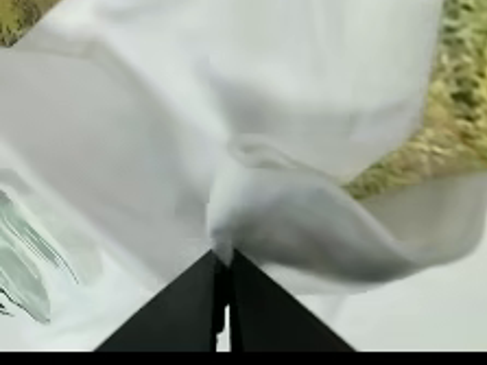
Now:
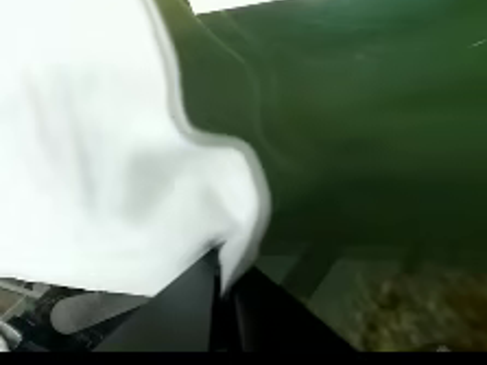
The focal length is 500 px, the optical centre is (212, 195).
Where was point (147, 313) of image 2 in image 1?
on the gripper
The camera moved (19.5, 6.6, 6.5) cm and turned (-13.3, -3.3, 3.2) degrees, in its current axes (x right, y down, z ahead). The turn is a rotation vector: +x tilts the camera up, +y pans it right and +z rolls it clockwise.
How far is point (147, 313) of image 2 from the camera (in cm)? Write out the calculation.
In image 1: it moves with the camera, so can't triangulate
Depth ~ 14.7 cm
